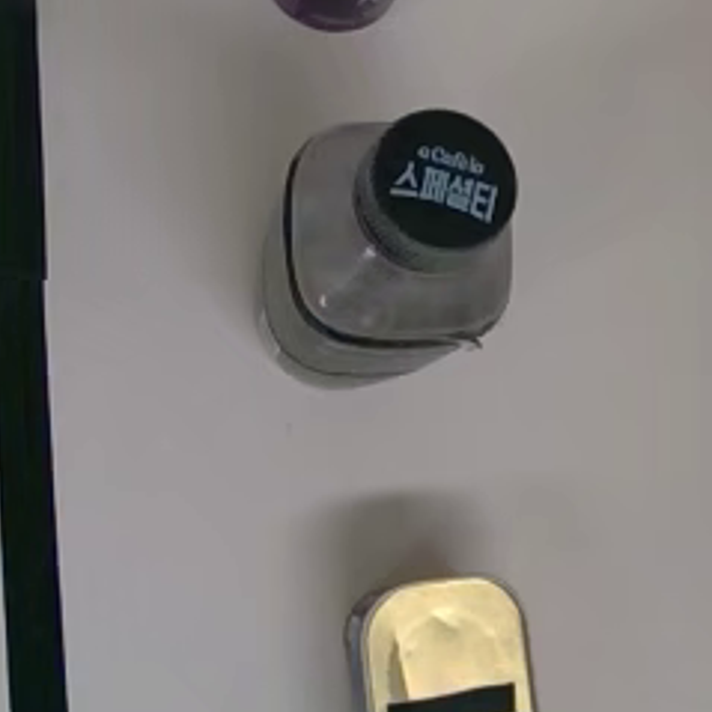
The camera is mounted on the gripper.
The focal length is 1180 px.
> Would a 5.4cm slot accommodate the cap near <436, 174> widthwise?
yep
